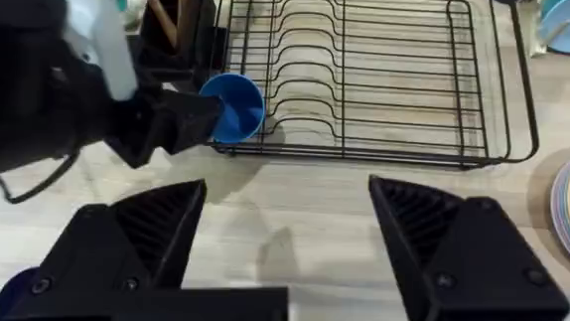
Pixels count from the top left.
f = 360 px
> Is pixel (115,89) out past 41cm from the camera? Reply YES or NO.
NO.
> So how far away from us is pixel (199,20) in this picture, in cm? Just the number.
44.3
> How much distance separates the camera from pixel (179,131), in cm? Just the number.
28.2
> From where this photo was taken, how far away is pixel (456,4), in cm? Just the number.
56.3
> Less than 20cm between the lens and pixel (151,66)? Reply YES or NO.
NO.
